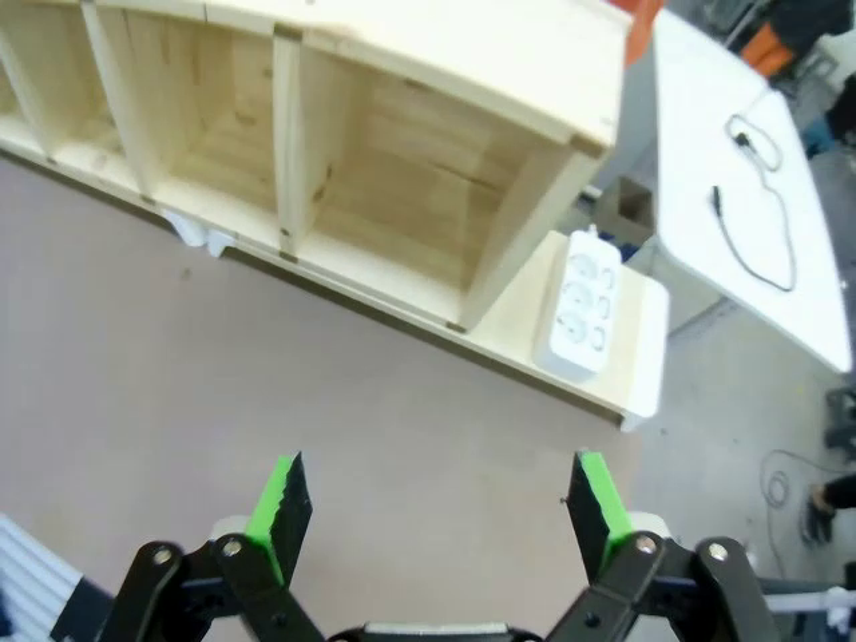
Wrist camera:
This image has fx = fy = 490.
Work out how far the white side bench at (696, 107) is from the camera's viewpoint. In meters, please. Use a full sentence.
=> The range from the camera to the white side bench at (696, 107) is 1.011m.
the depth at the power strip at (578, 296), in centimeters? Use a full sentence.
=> The camera is separated from the power strip at (578, 296) by 52.0cm.
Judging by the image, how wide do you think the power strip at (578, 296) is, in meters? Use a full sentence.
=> Side to side, the width of the power strip at (578, 296) is about 0.084m.
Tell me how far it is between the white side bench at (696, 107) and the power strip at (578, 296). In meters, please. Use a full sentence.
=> The distance separating the white side bench at (696, 107) and the power strip at (578, 296) is roughly 0.885m.
